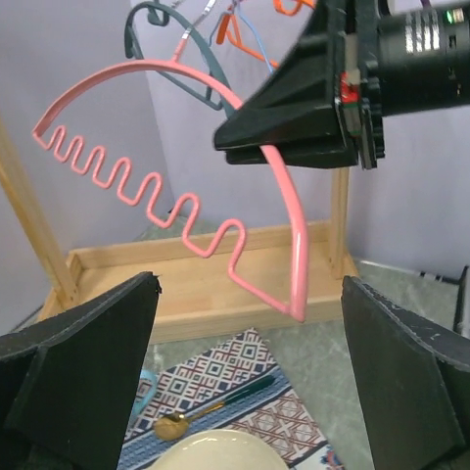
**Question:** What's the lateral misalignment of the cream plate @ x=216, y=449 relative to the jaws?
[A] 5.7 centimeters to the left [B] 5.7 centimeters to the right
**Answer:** A

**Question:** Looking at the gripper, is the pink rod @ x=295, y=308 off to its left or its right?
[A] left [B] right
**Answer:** B

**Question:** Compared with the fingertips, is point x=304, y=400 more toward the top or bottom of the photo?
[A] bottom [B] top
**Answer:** A

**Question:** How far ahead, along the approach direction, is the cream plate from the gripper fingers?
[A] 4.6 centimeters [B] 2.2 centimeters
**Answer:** B

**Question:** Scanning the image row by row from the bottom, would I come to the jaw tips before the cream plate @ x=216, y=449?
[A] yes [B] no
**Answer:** B

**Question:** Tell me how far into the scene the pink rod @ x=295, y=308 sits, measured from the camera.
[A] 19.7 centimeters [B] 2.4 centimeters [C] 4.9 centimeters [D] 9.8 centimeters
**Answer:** A

